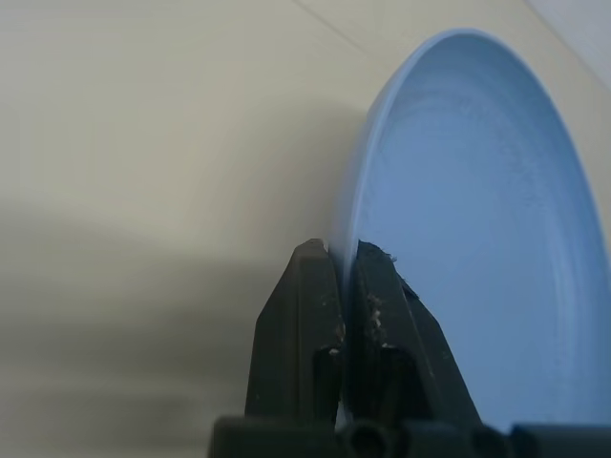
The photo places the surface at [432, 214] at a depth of 14.2 cm.
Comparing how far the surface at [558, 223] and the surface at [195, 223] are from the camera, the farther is the surface at [558, 223].
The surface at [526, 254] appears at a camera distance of 19.2 cm.
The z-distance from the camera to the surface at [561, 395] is 18.6 cm.
